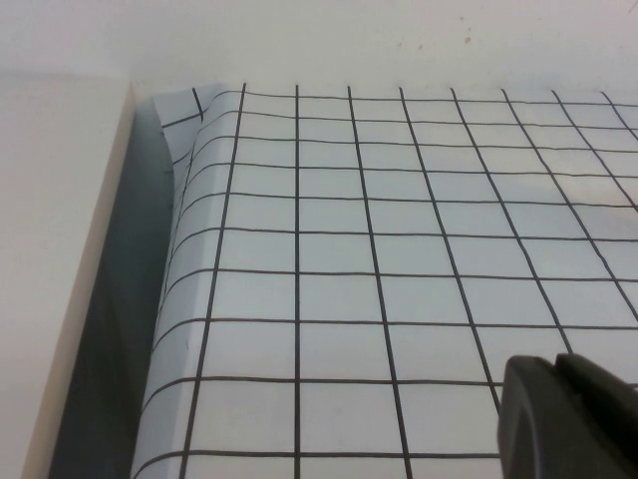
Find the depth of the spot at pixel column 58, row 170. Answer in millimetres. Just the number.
462
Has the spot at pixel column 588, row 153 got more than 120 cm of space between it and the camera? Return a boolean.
False
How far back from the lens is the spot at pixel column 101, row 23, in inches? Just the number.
21.3
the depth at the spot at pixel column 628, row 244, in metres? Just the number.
0.431
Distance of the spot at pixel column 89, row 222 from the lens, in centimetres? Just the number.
41.8
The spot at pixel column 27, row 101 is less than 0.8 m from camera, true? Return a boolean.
True
